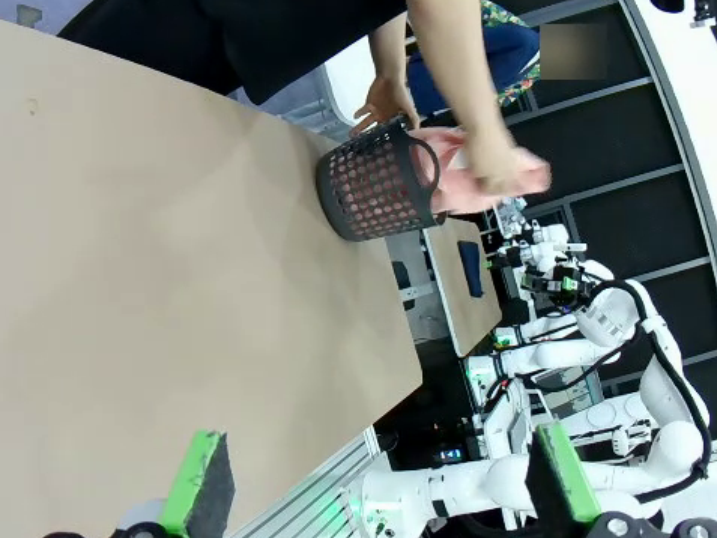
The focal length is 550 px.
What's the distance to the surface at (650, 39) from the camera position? 381.0 cm.
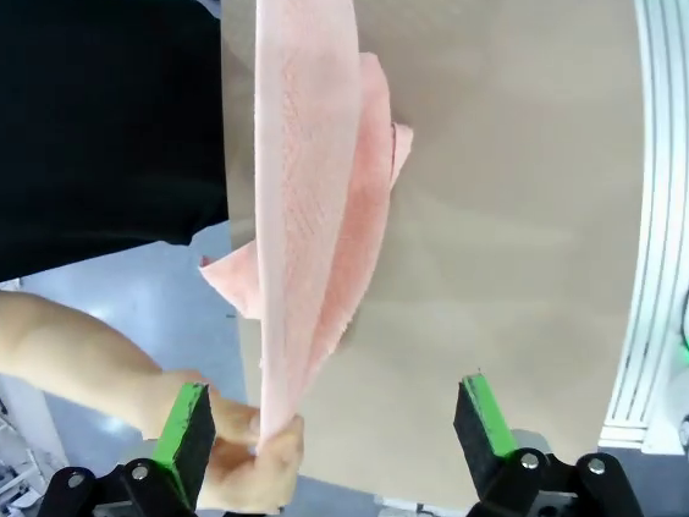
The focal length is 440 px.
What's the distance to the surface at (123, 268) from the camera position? 208.1 cm.
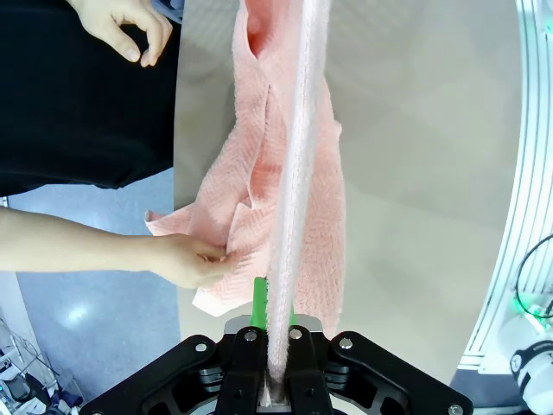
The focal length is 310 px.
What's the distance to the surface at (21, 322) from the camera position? 255.2 cm.
